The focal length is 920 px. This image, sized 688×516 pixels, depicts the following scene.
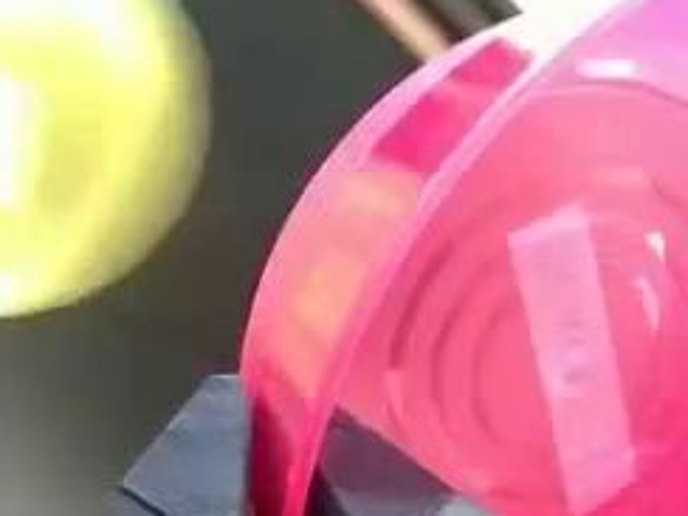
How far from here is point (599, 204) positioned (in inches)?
5.49

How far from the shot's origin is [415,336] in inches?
5.26

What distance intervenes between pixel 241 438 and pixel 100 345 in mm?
196

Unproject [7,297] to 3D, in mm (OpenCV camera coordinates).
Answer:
(-101, 12, 264)

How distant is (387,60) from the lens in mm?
300

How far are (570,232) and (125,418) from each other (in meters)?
0.17

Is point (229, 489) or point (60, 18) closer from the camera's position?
point (229, 489)

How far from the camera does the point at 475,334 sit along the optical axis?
138 millimetres

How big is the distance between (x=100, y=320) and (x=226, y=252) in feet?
0.14

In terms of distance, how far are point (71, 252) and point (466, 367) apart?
6.47 inches

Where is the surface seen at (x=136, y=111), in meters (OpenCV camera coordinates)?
(-0.064, -0.045, 0.278)

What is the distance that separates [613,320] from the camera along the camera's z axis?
0.14m

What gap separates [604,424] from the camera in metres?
0.15

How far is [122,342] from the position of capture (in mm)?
272

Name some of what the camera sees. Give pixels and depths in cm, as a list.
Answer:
- magenta bowl (644,274): 14.4 cm

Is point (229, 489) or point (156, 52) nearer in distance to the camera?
point (229, 489)

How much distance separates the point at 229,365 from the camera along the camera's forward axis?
0.908ft

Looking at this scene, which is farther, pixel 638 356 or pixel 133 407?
pixel 133 407
